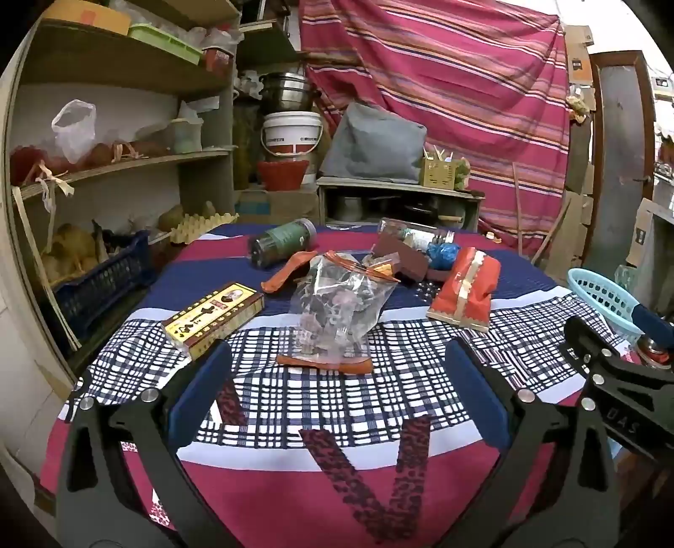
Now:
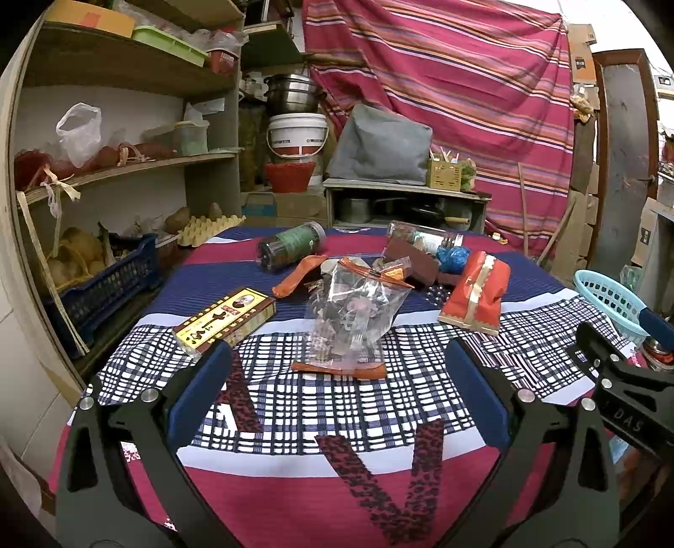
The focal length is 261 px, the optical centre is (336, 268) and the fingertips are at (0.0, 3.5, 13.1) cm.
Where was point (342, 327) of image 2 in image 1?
[328, 321]
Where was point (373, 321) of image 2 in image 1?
[358, 315]
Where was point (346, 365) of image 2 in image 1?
[331, 359]
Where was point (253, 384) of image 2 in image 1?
[239, 377]
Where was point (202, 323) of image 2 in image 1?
[191, 317]
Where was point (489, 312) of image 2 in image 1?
[479, 309]
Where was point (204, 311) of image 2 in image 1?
[193, 305]
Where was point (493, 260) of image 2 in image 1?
[482, 256]
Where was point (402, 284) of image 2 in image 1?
[389, 279]
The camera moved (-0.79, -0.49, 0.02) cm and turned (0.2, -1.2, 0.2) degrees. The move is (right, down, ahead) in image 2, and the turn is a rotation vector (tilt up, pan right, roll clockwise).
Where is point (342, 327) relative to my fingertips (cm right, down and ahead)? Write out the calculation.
In image 1: (328, 321)
Lens distortion: small
With the camera's turn undone = (328, 321) rotated by (-0.2, 1.2, -0.2) degrees = (334, 322)
Shift in x = 334 - 342 = -8 px, too small to triangulate
Depth ≈ 21.0 cm
Right of the camera = (x - centre x) × depth / focal length = (342 - 336) × 21.0 / 261 = 0.5 cm
Down from the camera = (y - centre y) × depth / focal length = (327 - 268) × 21.0 / 261 = 4.7 cm
Offset = (right, down, depth) - fingertips = (0.5, 4.7, 21.0) - (0.0, 3.5, 13.1) = (0.5, 1.2, 7.9) cm
Between the fingers? no
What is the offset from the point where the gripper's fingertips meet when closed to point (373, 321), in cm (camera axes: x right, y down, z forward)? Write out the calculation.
In image 1: (358, 315)
Lens distortion: small
With the camera's turn undone = (358, 315) rotated by (-0.2, 1.2, -0.2) degrees = (364, 316)
Shift in x = 364 - 373 = -9 px, too small to triangulate
Depth ≈ 21.0 cm
Right of the camera = (x - centre x) × depth / focal length = (373 - 336) × 21.0 / 261 = 3.0 cm
Down from the camera = (y - centre y) × depth / focal length = (321 - 268) × 21.0 / 261 = 4.3 cm
Offset = (right, down, depth) - fingertips = (3.0, 4.3, 21.0) - (0.0, 3.5, 13.1) = (3.0, 0.8, 7.9) cm
Between the fingers? no
